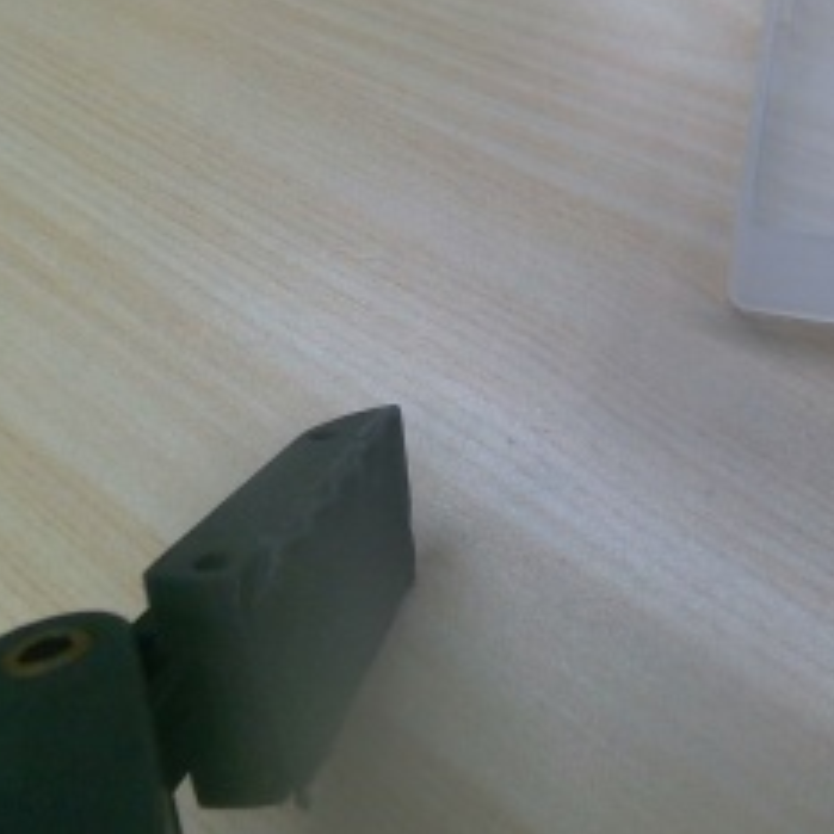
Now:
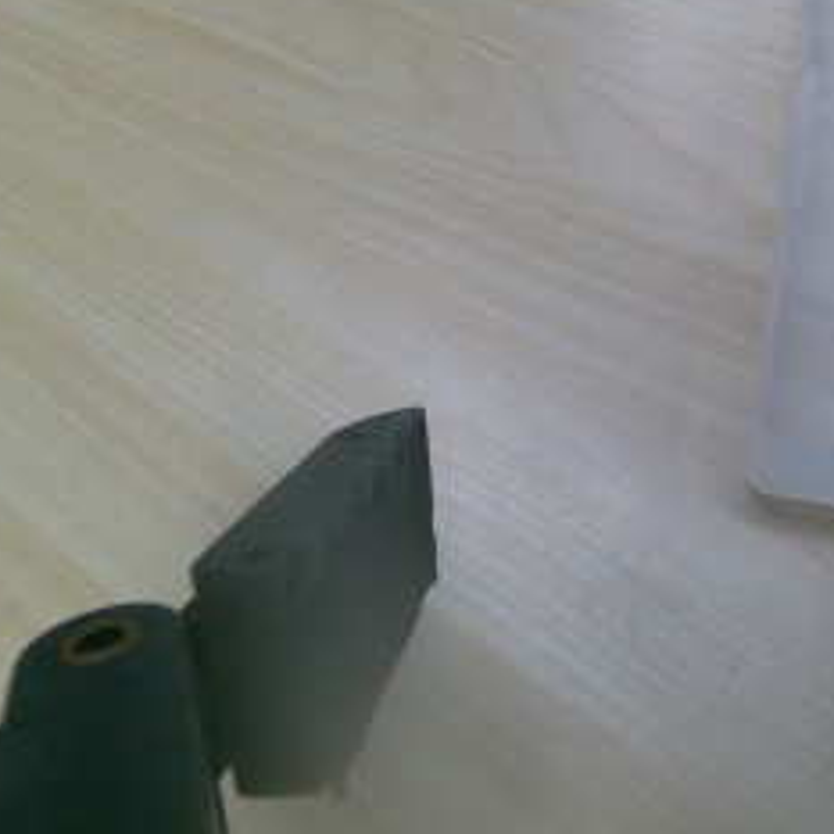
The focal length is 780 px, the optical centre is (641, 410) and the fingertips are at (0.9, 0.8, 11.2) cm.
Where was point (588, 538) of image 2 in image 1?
[551, 358]
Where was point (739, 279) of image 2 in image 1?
[719, 96]
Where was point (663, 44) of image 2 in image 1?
out of view
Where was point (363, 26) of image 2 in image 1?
out of view
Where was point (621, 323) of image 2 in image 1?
[588, 141]
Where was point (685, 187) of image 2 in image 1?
[664, 4]
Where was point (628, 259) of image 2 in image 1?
[598, 76]
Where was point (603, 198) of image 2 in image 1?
[572, 15]
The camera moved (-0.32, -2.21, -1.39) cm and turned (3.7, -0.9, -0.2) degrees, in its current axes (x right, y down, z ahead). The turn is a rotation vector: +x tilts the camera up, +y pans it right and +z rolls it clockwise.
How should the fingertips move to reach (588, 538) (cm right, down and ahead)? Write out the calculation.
In image 1: (551, 358)
Lens distortion: small
Corrected for the turn = (551, 358) rotated by (-3.7, 0.9, 0.2) degrees = (564, 408)
Shift in y = 408 - 538 = -130 px
Pixels from centre = 408 - 410 = -2 px
Depth = (focal length * move down - pixels from centre * move ahead) / shift = (780 * (-2.21) - (-2) * (-1.39)) / (-130) = (-1723.8 - 2.78) / (-130) = -1726.58 / (-130) = 13.3 cm
Right of the camera = (x - centre x) * depth / focal length = (588 - 641) * 13.3 / 780 = -0.9 cm
Down from the camera = (y - centre y) * depth / focal length = (538 - 410) * 13.3 / 780 = 2.2 cm
Offset = (right, down, depth) - fingertips = (-0.9, 2.2, 13.3) - (0.9, 0.8, 11.2) = (-1.8, 1.4, 2.1) cm
Between the fingers? no
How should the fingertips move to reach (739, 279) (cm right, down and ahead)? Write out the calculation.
In image 1: (719, 96)
Lens distortion: small
Corrected for the turn = (719, 96) rotated by (-3.7, 0.9, 0.2) degrees = (730, 153)
Shift in y = 153 - 279 = -126 px
Pixels from centre = 153 - 410 = -257 px
Depth = (focal length * move down - pixels from centre * move ahead) / shift = (780 * (-2.21) - (-257) * (-1.39)) / (-126) = (-1723.8 - 357.23) / (-126) = -2081.03 / (-126) = 16.5 cm
Right of the camera = (x - centre x) * depth / focal length = (739 - 641) * 16.5 / 780 = 2.1 cm
Down from the camera = (y - centre y) * depth / focal length = (279 - 410) * 16.5 / 780 = -2.8 cm
Offset = (right, down, depth) - fingertips = (2.1, -2.8, 16.5) - (0.9, 0.8, 11.2) = (1.2, -3.6, 5.3) cm
Between the fingers? no
